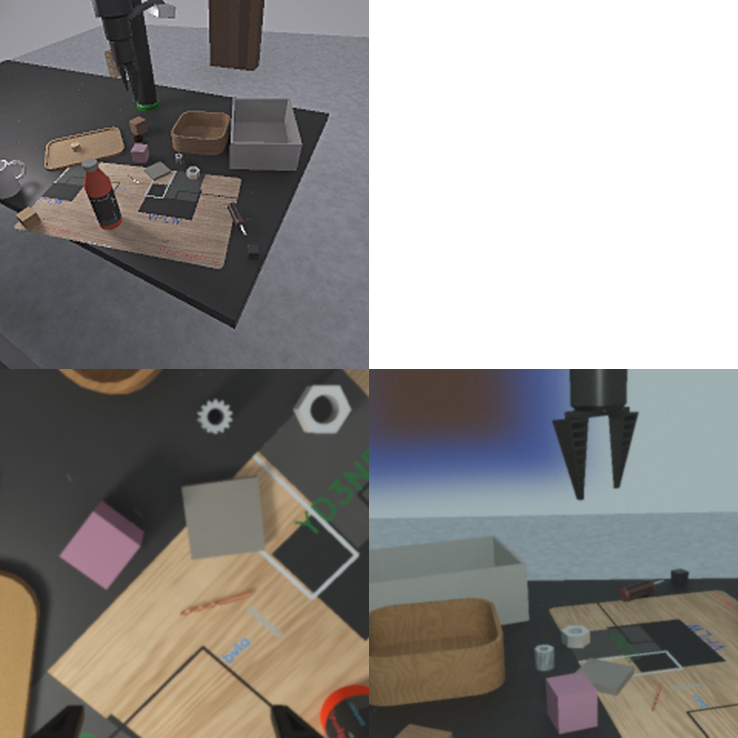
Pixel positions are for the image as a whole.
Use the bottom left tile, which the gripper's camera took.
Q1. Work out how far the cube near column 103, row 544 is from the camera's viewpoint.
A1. 34.7 cm

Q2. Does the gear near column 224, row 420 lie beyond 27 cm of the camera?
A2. yes

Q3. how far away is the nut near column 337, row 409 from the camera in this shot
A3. 35.0 cm

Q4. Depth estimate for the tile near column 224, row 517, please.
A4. 37.4 cm

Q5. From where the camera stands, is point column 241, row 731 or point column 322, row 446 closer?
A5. point column 322, row 446

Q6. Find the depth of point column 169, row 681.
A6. 42.3 cm

